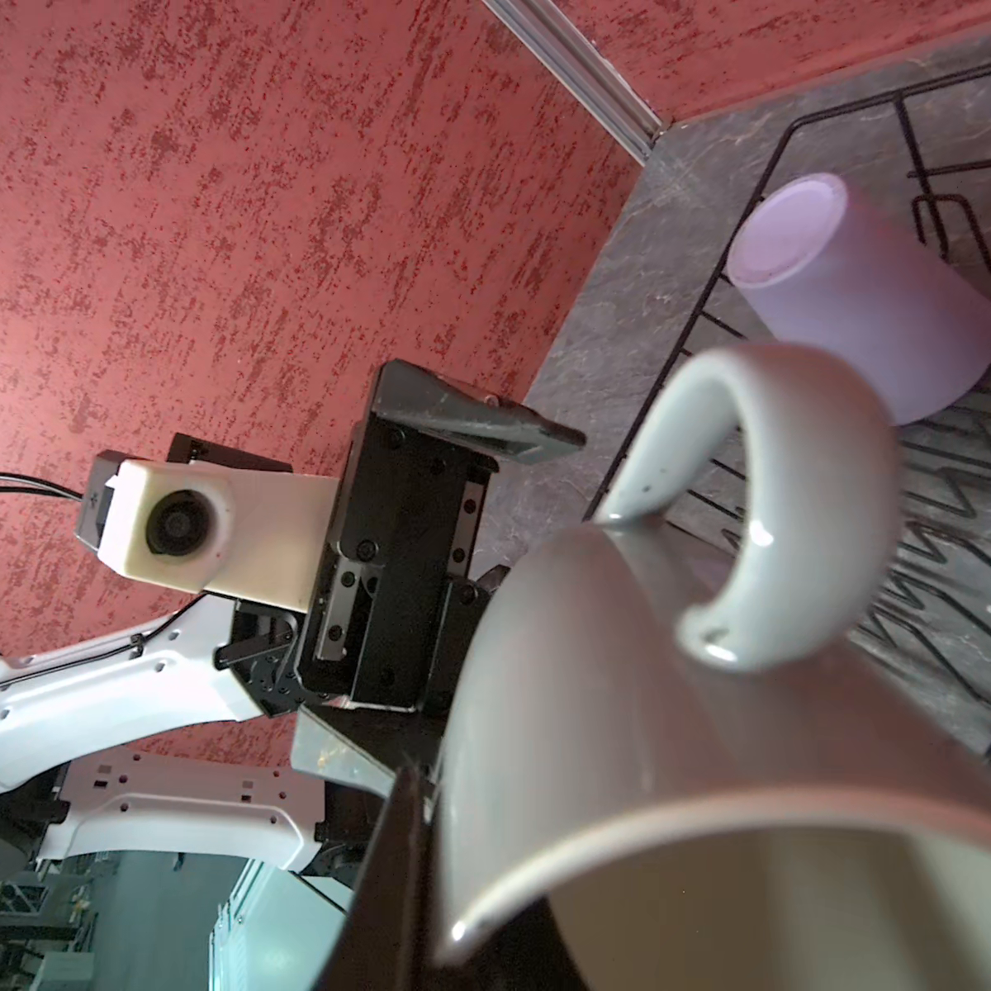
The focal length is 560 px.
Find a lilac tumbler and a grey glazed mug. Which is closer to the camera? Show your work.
Lilac tumbler: pixel (846, 286), depth ≈ 27.3 cm
Grey glazed mug: pixel (698, 782), depth ≈ 5.3 cm
Depths: 5.3 < 27.3
Answer: grey glazed mug
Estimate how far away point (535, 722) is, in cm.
6.9
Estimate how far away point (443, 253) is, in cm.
69.9
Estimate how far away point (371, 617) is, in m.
0.211
